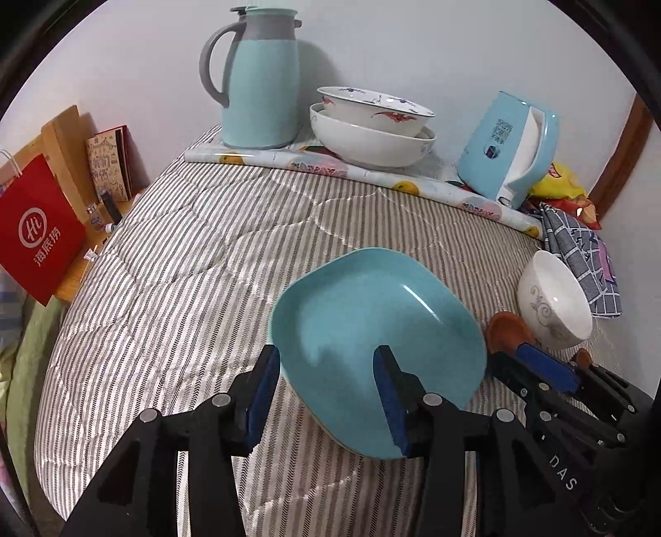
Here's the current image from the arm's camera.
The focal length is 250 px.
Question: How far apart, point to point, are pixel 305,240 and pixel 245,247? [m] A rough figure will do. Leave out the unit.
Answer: 0.06

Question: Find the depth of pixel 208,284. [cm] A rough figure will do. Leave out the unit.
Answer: 21

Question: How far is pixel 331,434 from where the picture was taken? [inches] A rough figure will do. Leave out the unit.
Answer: 5

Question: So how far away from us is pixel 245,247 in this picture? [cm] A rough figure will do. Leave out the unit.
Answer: 24

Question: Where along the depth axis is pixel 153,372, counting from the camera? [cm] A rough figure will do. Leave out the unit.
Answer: 16

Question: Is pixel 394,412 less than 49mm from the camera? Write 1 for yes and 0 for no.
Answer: 0

